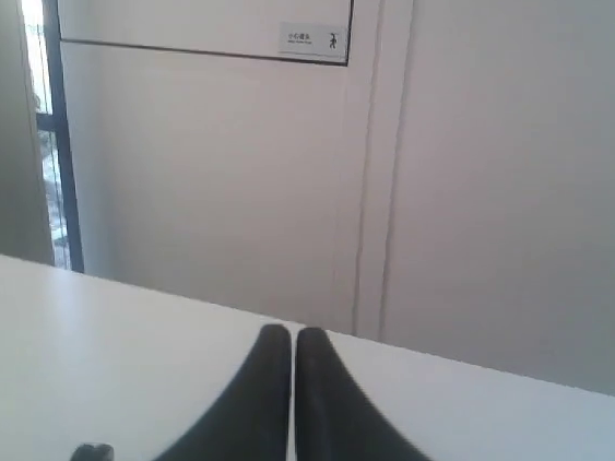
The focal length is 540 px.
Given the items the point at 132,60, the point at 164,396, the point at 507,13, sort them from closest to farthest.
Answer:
1. the point at 164,396
2. the point at 507,13
3. the point at 132,60

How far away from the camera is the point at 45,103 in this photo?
1.481 metres

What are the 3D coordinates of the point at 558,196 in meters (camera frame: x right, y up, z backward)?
(0.517, 0.071, -1.132)

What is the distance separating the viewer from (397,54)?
113.4 centimetres

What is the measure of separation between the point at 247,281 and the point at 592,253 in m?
0.854

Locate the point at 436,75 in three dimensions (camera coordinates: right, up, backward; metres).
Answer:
(0.267, 0.321, -1.123)

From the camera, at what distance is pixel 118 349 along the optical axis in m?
0.790

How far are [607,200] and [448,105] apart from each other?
368 mm

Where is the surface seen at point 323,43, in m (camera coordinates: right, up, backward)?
(0.036, 0.414, -1.185)

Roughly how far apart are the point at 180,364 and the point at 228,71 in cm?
78.9

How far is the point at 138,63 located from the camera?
137.6 cm

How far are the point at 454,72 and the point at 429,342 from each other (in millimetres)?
662

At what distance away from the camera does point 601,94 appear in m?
1.036

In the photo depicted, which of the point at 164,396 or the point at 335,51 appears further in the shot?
the point at 335,51

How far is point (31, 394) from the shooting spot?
696mm

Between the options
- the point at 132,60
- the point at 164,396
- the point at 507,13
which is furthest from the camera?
the point at 132,60

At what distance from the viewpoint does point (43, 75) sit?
144.8cm

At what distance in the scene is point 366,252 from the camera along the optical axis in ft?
4.392

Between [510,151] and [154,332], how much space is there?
0.790 meters

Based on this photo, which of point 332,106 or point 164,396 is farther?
point 332,106

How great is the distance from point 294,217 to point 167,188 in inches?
15.08

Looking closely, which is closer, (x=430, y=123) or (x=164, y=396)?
(x=164, y=396)

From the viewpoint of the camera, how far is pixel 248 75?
128.3 cm
